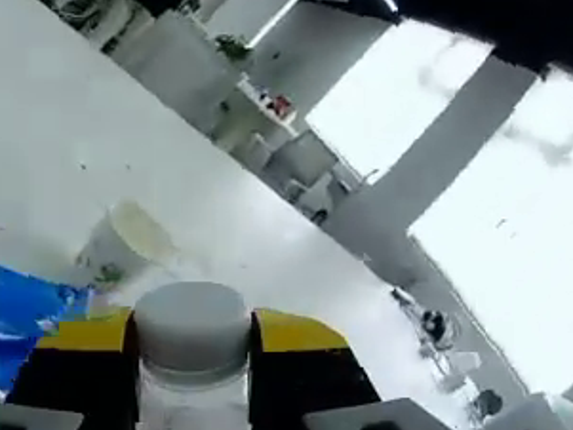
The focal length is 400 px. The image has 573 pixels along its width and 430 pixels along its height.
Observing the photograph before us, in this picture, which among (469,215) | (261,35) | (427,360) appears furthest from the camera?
(261,35)

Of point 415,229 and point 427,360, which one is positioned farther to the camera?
point 415,229

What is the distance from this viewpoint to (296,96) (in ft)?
17.10

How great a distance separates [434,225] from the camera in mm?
2865

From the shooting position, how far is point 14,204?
1.062 ft

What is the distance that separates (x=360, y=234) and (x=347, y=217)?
243 millimetres

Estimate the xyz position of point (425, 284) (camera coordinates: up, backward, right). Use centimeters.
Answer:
(-50.5, -265.5, 97.4)

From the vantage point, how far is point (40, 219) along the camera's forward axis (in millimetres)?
345

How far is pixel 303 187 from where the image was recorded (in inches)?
125.40

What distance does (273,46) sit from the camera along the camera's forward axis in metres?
6.11

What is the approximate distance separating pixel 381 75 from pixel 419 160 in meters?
1.49

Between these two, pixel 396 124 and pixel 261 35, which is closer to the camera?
pixel 396 124

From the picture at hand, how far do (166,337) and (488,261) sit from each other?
8.956ft

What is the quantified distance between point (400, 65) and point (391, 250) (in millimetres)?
2188

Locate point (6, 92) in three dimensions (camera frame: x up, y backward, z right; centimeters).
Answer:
(15.4, -42.1, -37.0)

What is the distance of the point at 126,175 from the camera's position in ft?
1.84

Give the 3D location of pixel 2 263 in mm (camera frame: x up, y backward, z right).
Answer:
(-51, -270, -227)

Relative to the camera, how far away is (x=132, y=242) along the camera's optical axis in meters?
0.32

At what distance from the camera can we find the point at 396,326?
124.6 cm

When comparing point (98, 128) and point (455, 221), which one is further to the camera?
point (455, 221)

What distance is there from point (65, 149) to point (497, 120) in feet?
10.21

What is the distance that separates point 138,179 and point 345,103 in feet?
13.54

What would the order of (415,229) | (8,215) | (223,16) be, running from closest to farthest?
(8,215) < (415,229) < (223,16)
